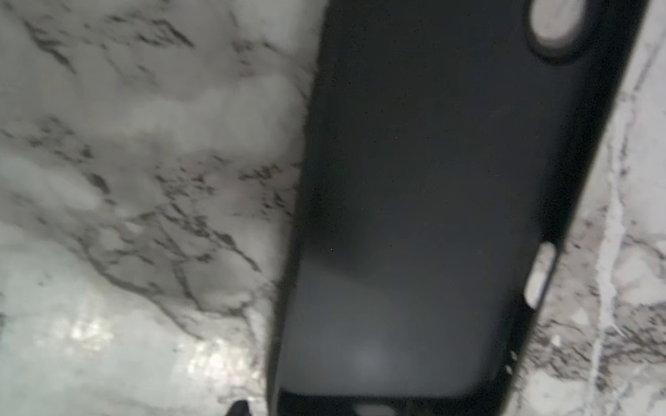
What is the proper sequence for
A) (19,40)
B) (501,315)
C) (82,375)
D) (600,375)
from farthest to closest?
(600,375)
(501,315)
(82,375)
(19,40)

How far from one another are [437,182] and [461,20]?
1.51 inches

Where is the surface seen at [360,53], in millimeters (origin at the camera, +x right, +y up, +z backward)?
(6, 34, -98)

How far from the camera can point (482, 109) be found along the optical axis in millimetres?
110

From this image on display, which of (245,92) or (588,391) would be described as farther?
(588,391)

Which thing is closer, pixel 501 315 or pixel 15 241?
pixel 15 241

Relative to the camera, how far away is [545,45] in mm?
109

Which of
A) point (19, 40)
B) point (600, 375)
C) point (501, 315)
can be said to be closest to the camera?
point (19, 40)

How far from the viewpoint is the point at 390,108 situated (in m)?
0.10

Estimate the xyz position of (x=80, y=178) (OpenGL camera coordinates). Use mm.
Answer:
(-57, 6, -95)

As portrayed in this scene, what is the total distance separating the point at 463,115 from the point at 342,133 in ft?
0.10

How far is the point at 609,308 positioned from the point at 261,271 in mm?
116

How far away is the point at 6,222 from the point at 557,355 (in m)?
0.16

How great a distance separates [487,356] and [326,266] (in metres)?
0.06

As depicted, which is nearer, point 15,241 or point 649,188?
point 15,241

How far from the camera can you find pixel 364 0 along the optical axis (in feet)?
0.31

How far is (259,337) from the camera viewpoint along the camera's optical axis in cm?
11.8

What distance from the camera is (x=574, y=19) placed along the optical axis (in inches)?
4.34

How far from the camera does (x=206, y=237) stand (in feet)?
0.35

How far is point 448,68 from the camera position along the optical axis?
0.10 metres

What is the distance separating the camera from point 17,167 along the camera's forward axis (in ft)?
0.30

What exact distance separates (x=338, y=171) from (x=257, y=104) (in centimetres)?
2.5

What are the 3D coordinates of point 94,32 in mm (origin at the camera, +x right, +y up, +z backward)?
(-50, 35, -86)
